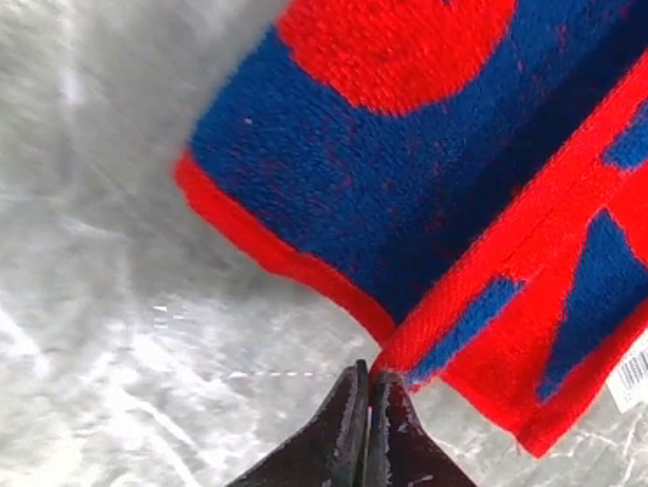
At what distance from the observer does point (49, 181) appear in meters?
0.146

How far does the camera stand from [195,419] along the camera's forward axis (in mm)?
177

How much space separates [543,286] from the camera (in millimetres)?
175

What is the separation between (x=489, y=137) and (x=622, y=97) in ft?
0.099

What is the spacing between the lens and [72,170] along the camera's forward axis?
146mm

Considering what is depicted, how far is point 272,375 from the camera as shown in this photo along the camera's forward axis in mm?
178

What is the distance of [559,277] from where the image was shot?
175 millimetres

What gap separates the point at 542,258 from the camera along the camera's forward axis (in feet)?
0.502

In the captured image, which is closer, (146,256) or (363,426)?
(363,426)

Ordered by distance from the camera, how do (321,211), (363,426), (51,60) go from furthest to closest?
(321,211) → (51,60) → (363,426)

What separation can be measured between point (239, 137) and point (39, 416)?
0.270 feet

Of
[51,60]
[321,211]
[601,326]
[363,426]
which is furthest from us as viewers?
[601,326]

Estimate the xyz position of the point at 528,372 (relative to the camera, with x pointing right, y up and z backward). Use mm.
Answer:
(57, -36, -184)

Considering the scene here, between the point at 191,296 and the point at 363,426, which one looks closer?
the point at 363,426

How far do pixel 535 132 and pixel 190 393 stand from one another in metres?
0.105

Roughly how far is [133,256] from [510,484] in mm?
142

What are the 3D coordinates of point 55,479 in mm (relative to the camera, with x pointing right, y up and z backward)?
(-67, -59, -175)

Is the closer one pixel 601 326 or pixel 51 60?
pixel 51 60

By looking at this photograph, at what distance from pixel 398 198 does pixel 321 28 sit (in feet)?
0.133

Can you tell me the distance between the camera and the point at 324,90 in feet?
0.487

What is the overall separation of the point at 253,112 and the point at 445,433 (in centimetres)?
11.1

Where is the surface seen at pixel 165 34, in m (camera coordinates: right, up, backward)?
(-0.030, 0.040, -0.140)

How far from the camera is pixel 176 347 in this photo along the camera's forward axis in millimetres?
168
